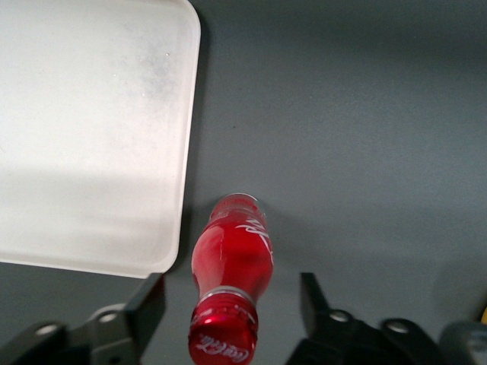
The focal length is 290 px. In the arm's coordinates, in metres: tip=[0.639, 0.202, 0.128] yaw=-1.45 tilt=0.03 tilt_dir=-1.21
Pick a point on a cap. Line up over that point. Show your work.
Cap: at (222, 338)
Spot straight below the gripper: (228, 283)
Offset right in the picture: about -0.001 m
Offset up in the picture: about -0.001 m
Picture right, in the arm's axes = (cos(yaw), sin(yaw)) = (cos(-1.45), sin(-1.45)) = (0.121, -0.993)
Picture up, in the arm's axes = (-sin(yaw), cos(yaw)) = (0.993, 0.121)
Move = offset right * picture right + offset up * picture up = -0.001 * (0.121, -0.993) + (-0.001) * (0.993, 0.121) = (-0.001, 0.001) m
Goal = tip + move = (0.639, 0.202) + (-0.001, 0.001) = (0.638, 0.203) m
Distance to move = sqrt((-0.001)^2 + 0.001^2) = 0.001 m
Lined up to begin with (within 0.02 m)? 0.001 < 0.02, so yes
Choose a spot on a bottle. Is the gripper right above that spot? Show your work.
Bottle: at (232, 265)
Spot straight below the gripper: (228, 283)
Offset right in the picture: about 0.002 m
Offset up in the picture: about 0.011 m
Picture right, in the arm's axes = (cos(yaw), sin(yaw)) = (cos(-1.45), sin(-1.45)) = (0.121, -0.993)
Picture up, in the arm's axes = (-sin(yaw), cos(yaw)) = (0.993, 0.121)
Move = offset right * picture right + offset up * picture up = 0.002 * (0.121, -0.993) + 0.011 * (0.993, 0.121) = (0.011, -0.001) m
Goal = tip + move = (0.639, 0.202) + (0.011, -0.001) = (0.650, 0.201) m
Distance to move = sqrt(0.011^2 + (-0.001)^2) = 0.011 m
Lined up (within 0.02 m)? 0.011 < 0.02, so yes
